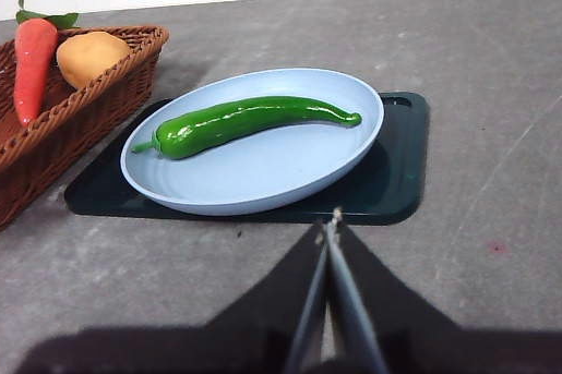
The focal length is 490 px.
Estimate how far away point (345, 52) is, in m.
0.539
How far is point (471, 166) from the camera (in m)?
0.340
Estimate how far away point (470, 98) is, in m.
0.415
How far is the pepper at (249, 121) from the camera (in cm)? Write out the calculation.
Real span: about 15.9 cm
Edges: (134, 144), (335, 105)
Span in pixels = sqrt((335 - 134)^2 + (144 - 105)^2) = 205 px
Distance = focal length * real span / span in pixels = 490 * 15.9 / 205 = 38.0 cm
